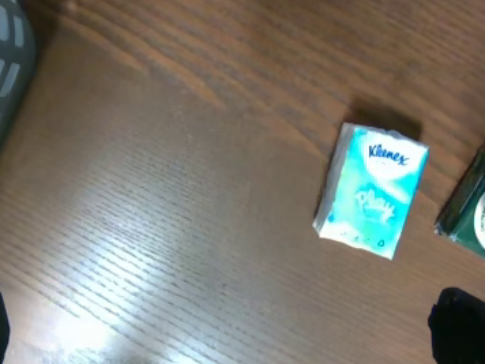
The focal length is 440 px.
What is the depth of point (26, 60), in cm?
27.9
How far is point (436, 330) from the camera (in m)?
0.09
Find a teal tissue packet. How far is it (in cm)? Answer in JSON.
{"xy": [379, 158], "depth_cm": 27.4}
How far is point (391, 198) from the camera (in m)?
0.28
